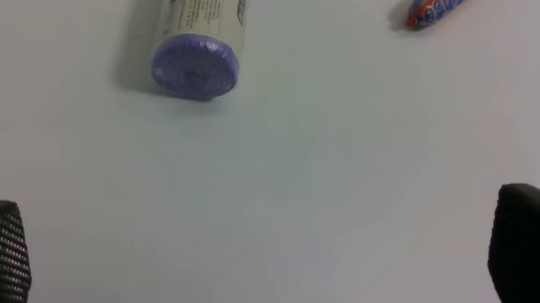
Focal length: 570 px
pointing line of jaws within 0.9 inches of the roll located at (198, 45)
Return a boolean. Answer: false
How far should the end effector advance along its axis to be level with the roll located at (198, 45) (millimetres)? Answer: 256 millimetres
